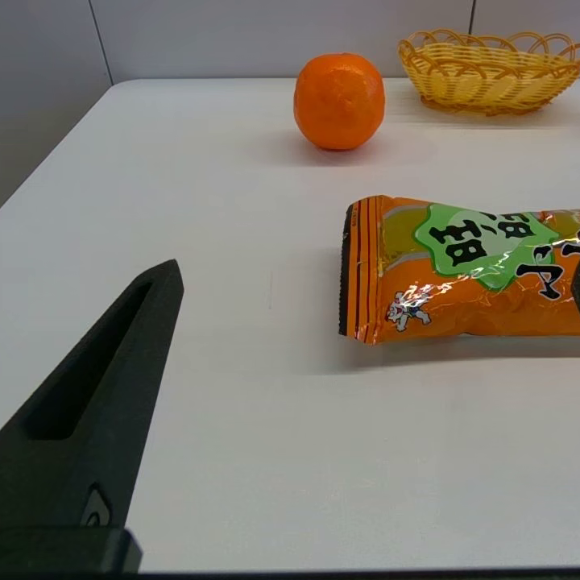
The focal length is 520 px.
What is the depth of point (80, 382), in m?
0.086
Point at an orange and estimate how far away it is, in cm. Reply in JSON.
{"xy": [339, 85], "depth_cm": 40.0}
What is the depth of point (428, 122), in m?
0.503
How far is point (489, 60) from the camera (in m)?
0.536
